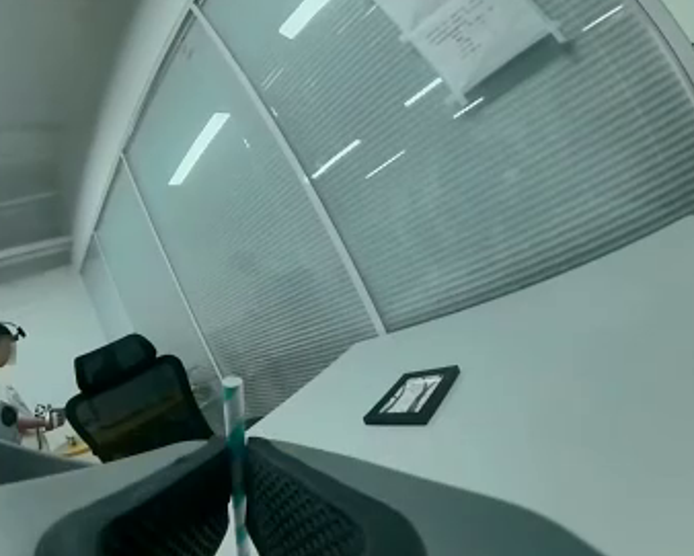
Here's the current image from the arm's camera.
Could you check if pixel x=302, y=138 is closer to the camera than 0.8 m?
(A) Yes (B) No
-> (B) No
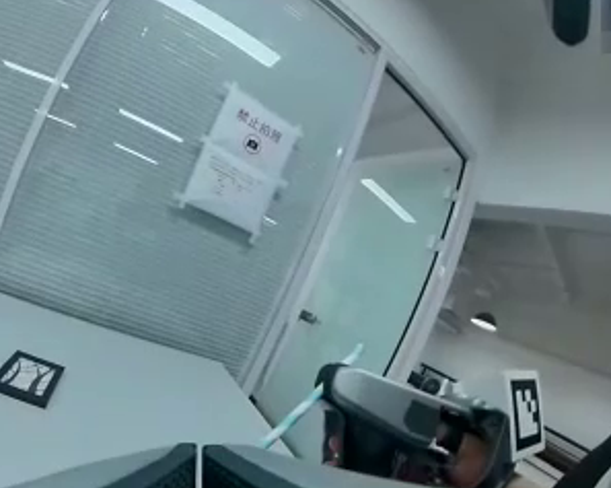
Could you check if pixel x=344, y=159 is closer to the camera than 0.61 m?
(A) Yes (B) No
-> (B) No
